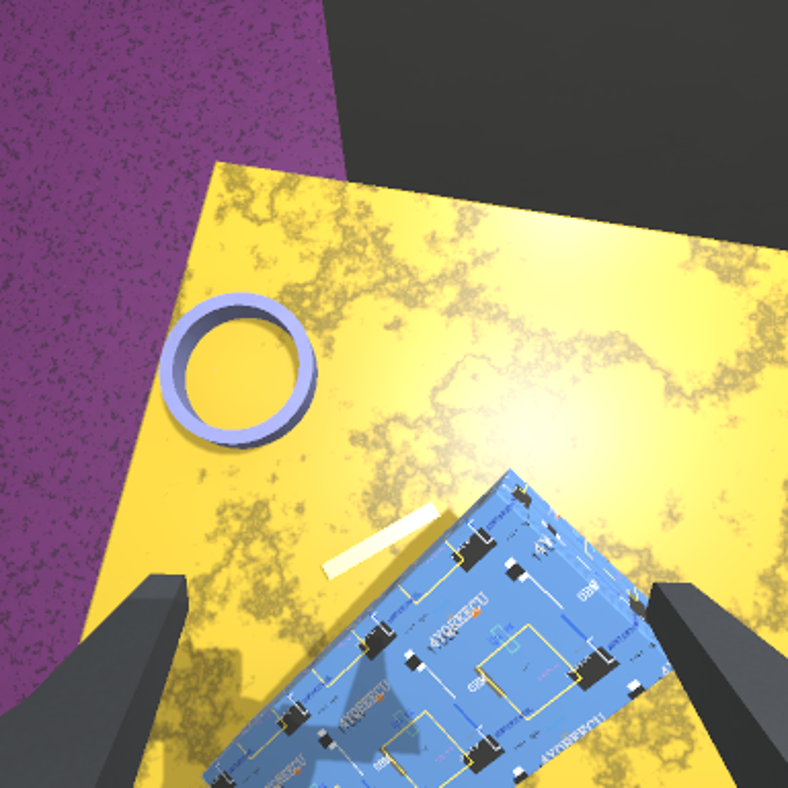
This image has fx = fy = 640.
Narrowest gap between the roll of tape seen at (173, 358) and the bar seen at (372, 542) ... 78 mm
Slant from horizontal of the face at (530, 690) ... 25 degrees
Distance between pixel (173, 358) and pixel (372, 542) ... 159 mm
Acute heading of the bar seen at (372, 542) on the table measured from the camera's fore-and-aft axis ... 60 degrees
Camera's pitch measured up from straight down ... 12 degrees
